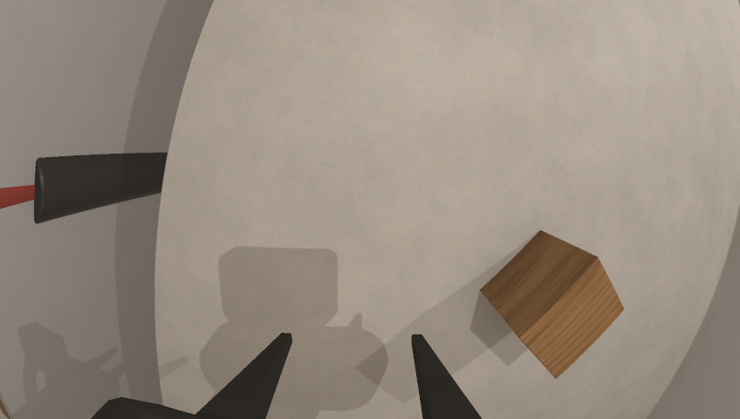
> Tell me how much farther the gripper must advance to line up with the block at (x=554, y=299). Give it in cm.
5.3 cm
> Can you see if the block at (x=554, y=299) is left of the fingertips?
no
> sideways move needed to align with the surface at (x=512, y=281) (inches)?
4.5 in to the right
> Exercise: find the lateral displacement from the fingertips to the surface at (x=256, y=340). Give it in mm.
95 mm to the left
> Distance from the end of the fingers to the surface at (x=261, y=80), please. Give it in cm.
19.1 cm
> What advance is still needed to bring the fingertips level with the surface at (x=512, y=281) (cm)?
10.2 cm
